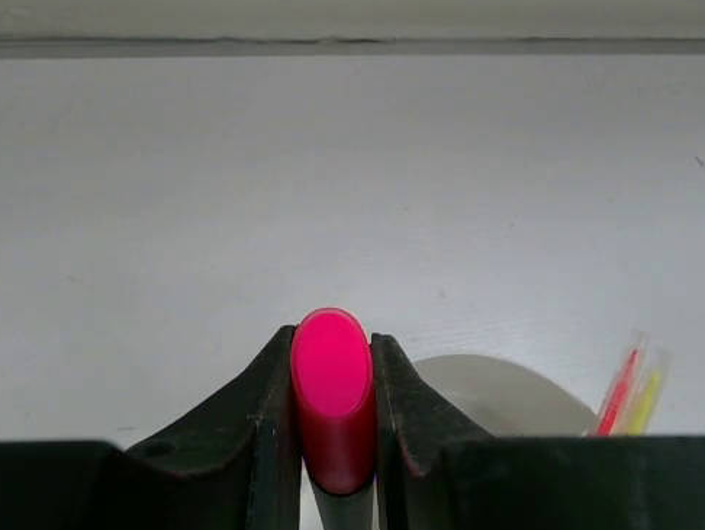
1. Which would the camera see as farther away: the spot at pixel (312, 170) or the spot at pixel (103, 417)?
the spot at pixel (312, 170)
2. How far off is the spot at pixel (641, 231) from whoever took this picture? Report lengths in inches. Spell it out.
sixteen inches
3. Estimate the camera's range to the spot at pixel (312, 244). Report lengths in inches. Spell it out.
fifteen inches
4. Depth to the spot at pixel (608, 127), please. Report lengths in inches. Spell it out.
eighteen inches
5. Please verify whether the lens is less than 8 inches from the spot at pixel (428, 299).
no
